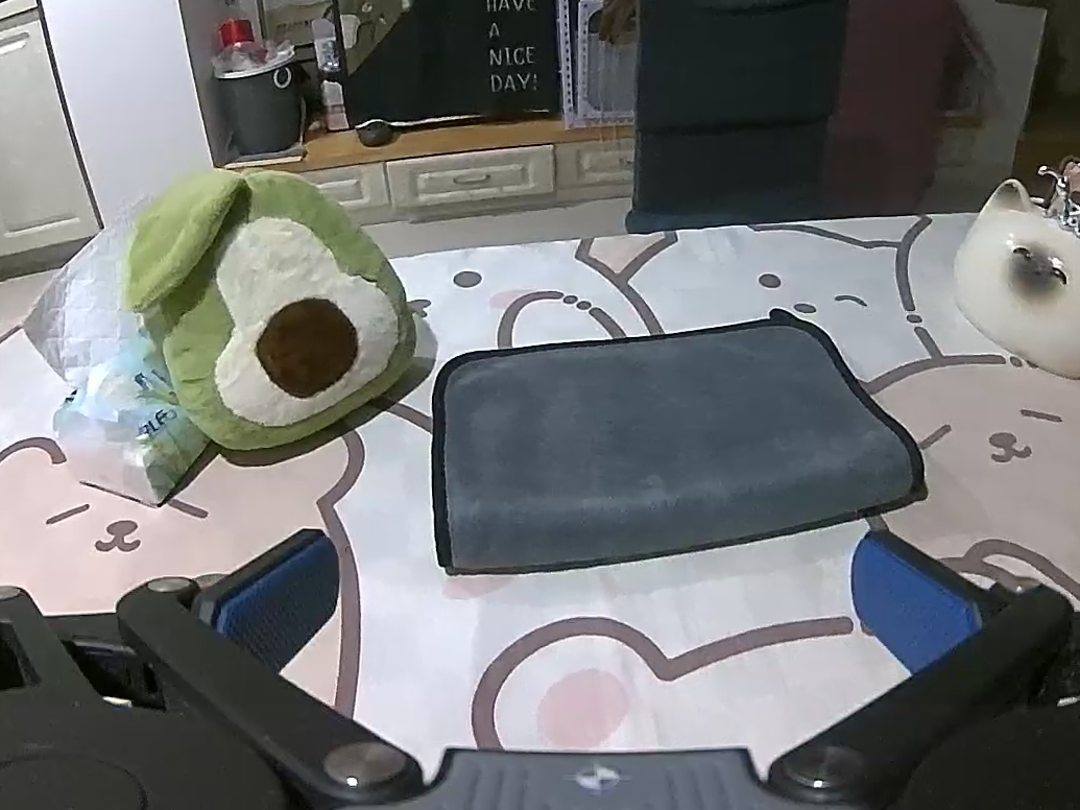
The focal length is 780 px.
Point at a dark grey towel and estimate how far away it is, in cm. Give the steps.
Position in the image: (634, 449)
Edges: (432, 473), (883, 412)
Size in pixels = sqrt((883 - 432)^2 + (473 - 412)^2) = 455 px
Actual size ≈ 29.7 cm
Distance from the camera = focal length * actual size / size in pixels = 780 * 29.7 / 455 = 50.9 cm
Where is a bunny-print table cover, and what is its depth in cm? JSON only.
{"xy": [727, 646], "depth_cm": 39.6}
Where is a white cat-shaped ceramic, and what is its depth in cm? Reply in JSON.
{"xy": [1057, 298], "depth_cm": 53.2}
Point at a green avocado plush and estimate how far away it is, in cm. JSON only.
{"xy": [274, 312], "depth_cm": 47.5}
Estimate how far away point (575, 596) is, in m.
0.42
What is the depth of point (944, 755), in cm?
5.7
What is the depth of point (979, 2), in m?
2.04
